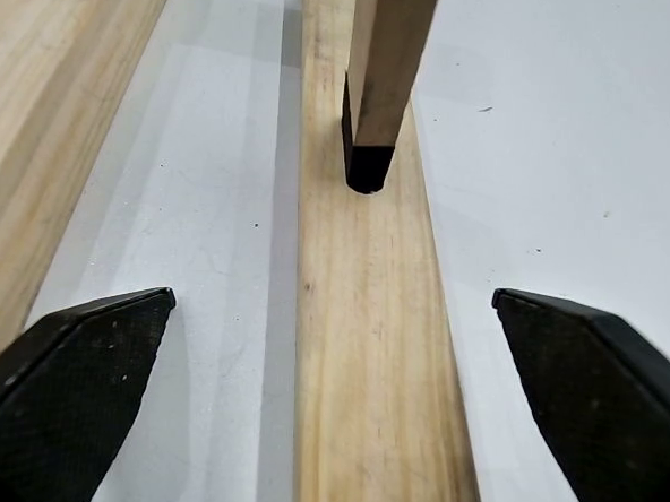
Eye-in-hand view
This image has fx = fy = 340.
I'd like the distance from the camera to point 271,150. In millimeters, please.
Maybe 131 millimeters.

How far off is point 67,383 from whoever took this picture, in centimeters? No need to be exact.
It's 6 centimeters away.

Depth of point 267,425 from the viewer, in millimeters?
I'd say 89 millimeters.

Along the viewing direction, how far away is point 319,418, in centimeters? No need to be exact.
7 centimeters, roughly.

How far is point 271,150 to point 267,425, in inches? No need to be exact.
Around 4 inches.

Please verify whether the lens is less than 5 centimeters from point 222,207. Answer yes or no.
No

